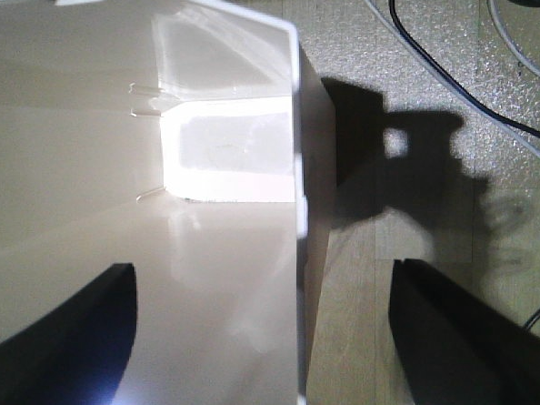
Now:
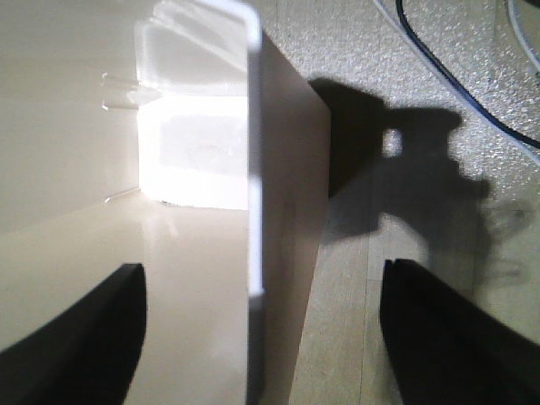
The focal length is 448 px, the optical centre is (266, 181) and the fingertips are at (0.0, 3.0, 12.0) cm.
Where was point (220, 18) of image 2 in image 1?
[260, 31]
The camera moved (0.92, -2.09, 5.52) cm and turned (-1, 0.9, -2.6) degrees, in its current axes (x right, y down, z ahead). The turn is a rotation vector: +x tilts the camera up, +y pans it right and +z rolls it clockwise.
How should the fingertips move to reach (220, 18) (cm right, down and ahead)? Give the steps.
Same point in image 1: (260, 31)
Lens distortion: small
With the camera's turn undone = (260, 31) rotated by (1, -0.9, 2.6) degrees = (260, 22)
Disparity in x = 260 − 220 = 40 px
Pixels from centre = 260 − 266 = -6 px
Depth = (focal length × move right − pixels from centre × move ahead) / disparity = (448 × 0.92 − (-6) × 5.52) / 40 = (412.16 − (-33.12)) / 40 = 445.28 / 40 = 11.1 cm
Right of the camera = (x − centre x) × depth / focal length = (220 − 266) × 11.1 / 448 = -1.1 cm
Down from the camera = (y − centre y) × depth / focal length = (18 − 181) × 11.1 / 448 = -4.0 cm
From the fingertips = (right, down, depth) − fingertips = (-1.1, -4.0, 11.1) − (0.0, 3.0, 12.0) = (-1.1, -7.0, -0.9) cm
Is that point where the fingertips would close? no
